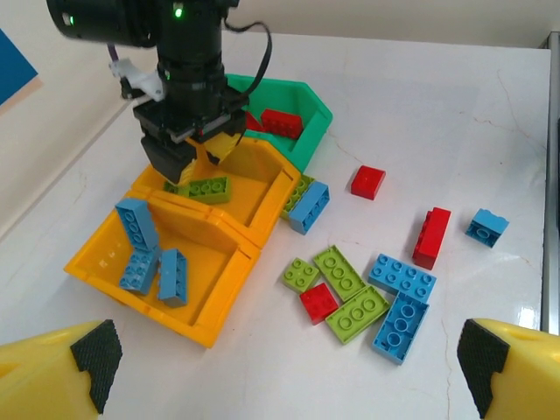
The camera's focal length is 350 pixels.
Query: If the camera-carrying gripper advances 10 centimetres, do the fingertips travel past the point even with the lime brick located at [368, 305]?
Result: no
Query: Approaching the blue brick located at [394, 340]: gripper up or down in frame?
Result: down
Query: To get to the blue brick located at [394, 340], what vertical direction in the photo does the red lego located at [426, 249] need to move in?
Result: down
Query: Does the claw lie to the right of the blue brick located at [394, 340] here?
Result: no
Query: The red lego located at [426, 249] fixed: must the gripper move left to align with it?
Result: no
